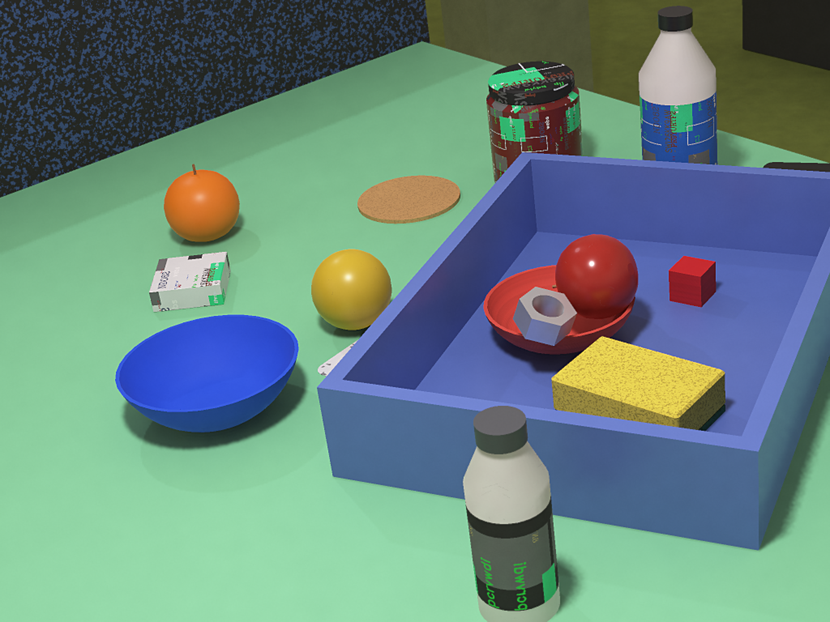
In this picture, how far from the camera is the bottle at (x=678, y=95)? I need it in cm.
Roughly 125.3 centimetres from the viewpoint.
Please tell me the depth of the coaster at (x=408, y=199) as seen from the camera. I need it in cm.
It's about 140.5 centimetres away.
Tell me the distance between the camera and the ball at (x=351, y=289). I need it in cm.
Roughly 115.7 centimetres.
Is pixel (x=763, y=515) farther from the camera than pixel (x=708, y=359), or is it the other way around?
It would be pixel (x=708, y=359).
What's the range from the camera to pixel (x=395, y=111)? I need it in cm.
Somewhere near 162.7 centimetres.
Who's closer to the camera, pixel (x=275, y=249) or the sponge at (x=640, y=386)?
The sponge at (x=640, y=386).
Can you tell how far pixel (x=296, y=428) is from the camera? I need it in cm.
I'd estimate 108.1 centimetres.
